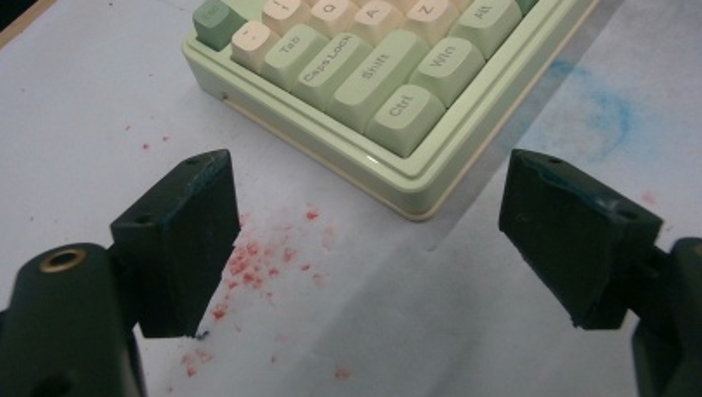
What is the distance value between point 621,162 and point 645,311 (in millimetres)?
71

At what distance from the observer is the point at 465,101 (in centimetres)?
12.4

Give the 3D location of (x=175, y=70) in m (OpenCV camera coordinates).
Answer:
(-0.103, -0.076, 0.220)

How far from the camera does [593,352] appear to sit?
3.99 inches

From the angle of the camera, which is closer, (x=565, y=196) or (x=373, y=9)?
(x=565, y=196)

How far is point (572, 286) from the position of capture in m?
0.08

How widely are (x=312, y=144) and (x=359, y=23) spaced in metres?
0.05

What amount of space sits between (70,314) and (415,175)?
0.299ft

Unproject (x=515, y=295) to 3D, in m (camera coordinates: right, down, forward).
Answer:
(0.050, 0.029, 0.114)

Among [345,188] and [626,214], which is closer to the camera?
[626,214]

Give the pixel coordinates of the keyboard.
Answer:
[399, 120]

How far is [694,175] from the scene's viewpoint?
114 millimetres

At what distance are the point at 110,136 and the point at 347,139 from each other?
0.16 metres

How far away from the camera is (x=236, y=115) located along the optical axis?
18.7 centimetres

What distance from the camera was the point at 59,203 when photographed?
19.6 centimetres

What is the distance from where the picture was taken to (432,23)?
133mm

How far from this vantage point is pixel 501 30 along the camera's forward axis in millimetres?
129

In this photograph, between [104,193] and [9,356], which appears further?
[104,193]
